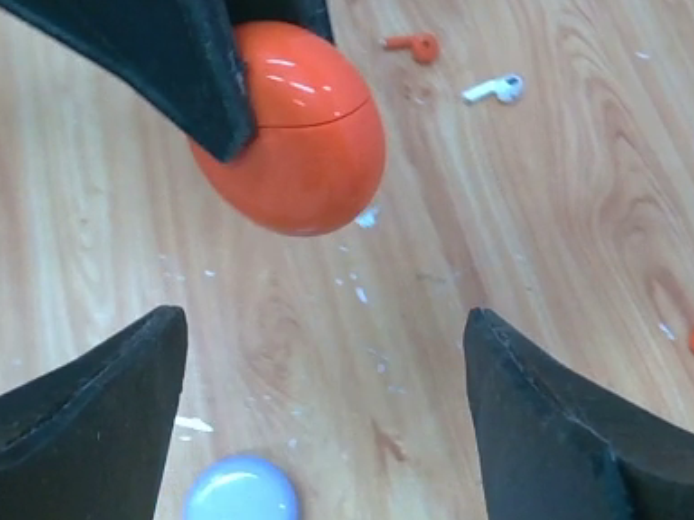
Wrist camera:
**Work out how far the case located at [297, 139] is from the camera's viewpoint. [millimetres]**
about 139 millimeters

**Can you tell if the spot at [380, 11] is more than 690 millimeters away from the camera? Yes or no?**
no

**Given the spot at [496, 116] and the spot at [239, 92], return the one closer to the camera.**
the spot at [239, 92]

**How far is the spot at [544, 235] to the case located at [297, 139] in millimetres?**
about 255 millimeters

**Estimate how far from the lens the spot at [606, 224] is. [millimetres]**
about 368 millimeters

